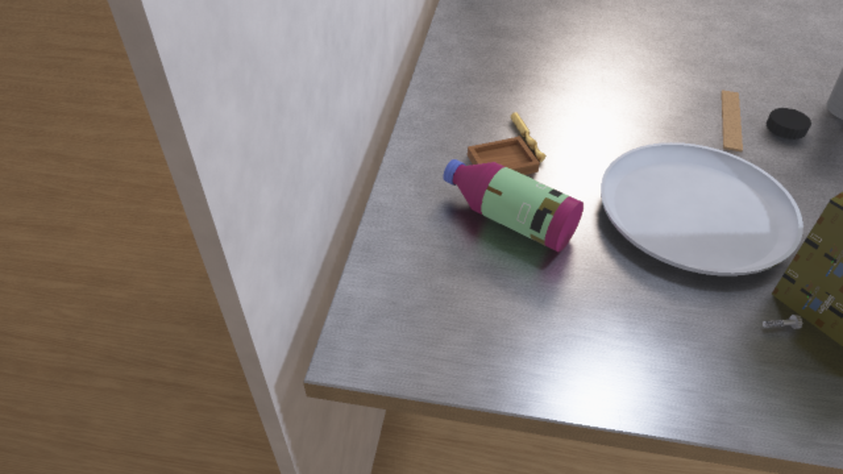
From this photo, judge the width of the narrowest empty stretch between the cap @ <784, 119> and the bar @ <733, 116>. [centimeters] 4
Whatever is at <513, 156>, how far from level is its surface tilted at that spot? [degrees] 0
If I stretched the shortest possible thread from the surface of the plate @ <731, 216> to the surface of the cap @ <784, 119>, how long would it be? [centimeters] 12
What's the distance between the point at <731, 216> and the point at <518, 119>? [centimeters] 31
